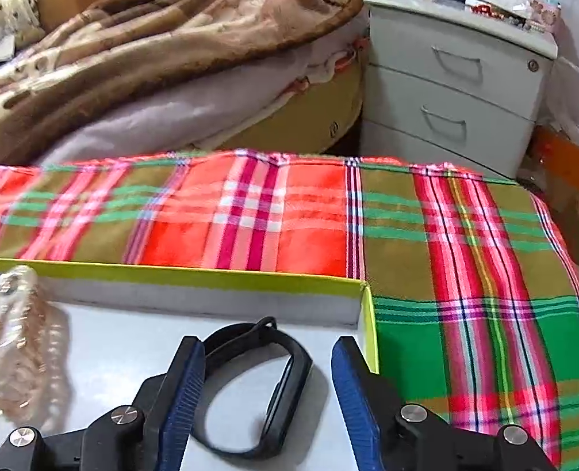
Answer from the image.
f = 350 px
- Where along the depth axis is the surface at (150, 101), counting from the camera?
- approx. 451 mm
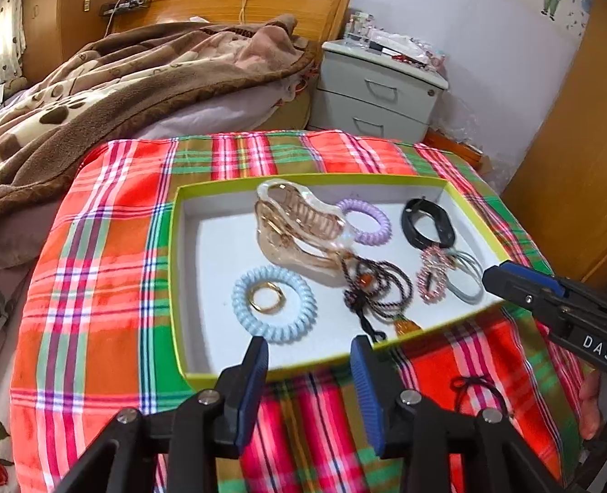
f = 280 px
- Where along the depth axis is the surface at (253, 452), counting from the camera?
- approx. 119 mm
